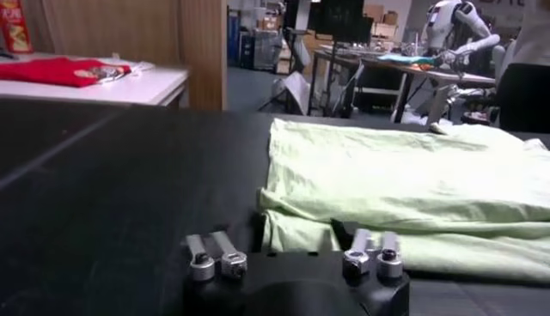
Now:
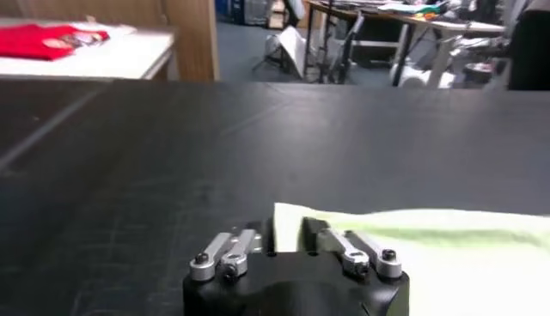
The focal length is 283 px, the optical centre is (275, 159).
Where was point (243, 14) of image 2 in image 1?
[253, 59]
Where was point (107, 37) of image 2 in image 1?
[129, 71]
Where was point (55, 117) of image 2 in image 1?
[80, 131]
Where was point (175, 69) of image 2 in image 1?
[187, 102]
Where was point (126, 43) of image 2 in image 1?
[145, 76]
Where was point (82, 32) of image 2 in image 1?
[107, 65]
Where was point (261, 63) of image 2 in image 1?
[267, 105]
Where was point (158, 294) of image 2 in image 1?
[164, 270]
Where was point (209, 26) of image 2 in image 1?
[220, 66]
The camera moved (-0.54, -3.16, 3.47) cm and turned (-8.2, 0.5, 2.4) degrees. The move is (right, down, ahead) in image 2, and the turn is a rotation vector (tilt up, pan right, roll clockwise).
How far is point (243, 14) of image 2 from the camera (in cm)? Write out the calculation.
In image 1: (253, 59)
Lens distortion: small
Without the rotation = (253, 59) rotated by (8.2, -0.5, -2.4) degrees = (244, 12)
Parallax in y = 12 - 14 = -2 px, too small to triangulate
Estimated depth: about 585.7 cm
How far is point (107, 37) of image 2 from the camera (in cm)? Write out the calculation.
In image 1: (129, 71)
Lens distortion: small
Without the rotation = (129, 71) rotated by (8.2, -0.5, -2.4) degrees = (113, 30)
Parallax in y = 30 - 37 = -7 px, too small to triangulate
Estimated depth: about 72.0 cm
